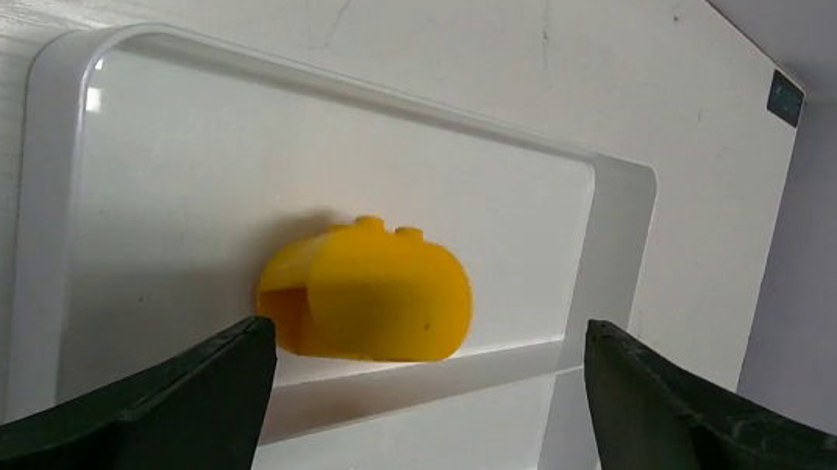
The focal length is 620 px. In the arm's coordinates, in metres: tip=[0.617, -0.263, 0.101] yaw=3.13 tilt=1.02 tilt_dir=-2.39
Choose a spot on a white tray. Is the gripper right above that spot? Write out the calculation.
White tray: pixel (185, 152)
Spot straight below the gripper: (342, 305)
Offset right in the picture ≈ -0.022 m
Offset up in the picture ≈ 0.041 m
Picture right, in the arm's axes = (cos(yaw), sin(yaw)) = (cos(3.13), sin(3.13)) = (-1.000, 0.012)
Picture up, in the arm's axes = (-sin(yaw), cos(yaw)) = (-0.012, -1.000)
Move = offset right × picture right + offset up × picture up = -0.022 × (-1.000, 0.012) + 0.041 × (-0.012, -1.000) = (0.022, -0.041) m
Goal = tip + move = (0.617, -0.263) + (0.022, -0.041) = (0.639, -0.304) m
Length of the move = √(0.022² + (-0.041)²) = 0.047 m
Lined up (within 0.02 m)? 0.047 ≥ 0.02, so no
